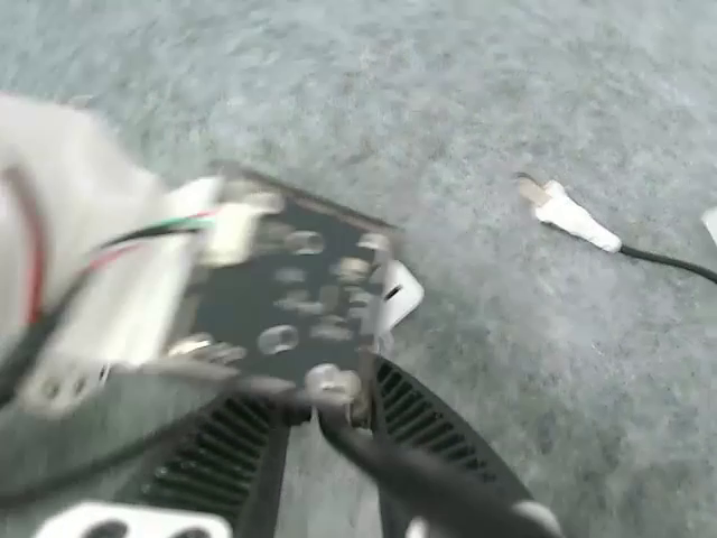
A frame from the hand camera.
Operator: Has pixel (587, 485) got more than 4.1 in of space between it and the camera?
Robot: Yes
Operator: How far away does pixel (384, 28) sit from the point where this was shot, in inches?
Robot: 9.8 in
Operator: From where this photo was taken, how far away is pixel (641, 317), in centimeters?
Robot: 21.6 cm
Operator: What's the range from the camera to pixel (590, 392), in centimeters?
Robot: 20.8 cm
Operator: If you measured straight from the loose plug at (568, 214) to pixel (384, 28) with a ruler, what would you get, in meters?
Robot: 0.125 m
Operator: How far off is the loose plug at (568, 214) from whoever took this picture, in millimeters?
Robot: 224 mm
